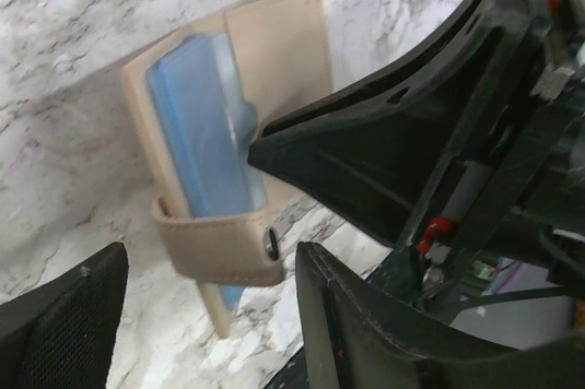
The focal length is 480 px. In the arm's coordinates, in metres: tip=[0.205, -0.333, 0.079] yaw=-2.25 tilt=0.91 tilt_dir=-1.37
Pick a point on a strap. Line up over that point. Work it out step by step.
Strap: pixel (225, 242)
Spot straight below the gripper: (195, 245)
Offset right in the picture: about 0.006 m
Offset up in the picture: about 0.002 m
Picture right, in the arm's axes = (cos(yaw), sin(yaw)) = (cos(-2.25), sin(-2.25)) = (-0.628, -0.778)
Picture up, in the arm's axes = (-sin(yaw), cos(yaw)) = (0.778, -0.628)
Move = offset right * picture right + offset up * picture up = 0.006 * (-0.628, -0.778) + 0.002 * (0.778, -0.628) = (-0.002, -0.006) m
New position = tip + move = (0.205, -0.333) + (-0.002, -0.006) = (0.203, -0.339) m
Distance to move = sqrt((-0.002)^2 + (-0.006)^2) = 0.006 m
Lined up to begin with (within 0.02 m)? 0.006 < 0.02, so yes
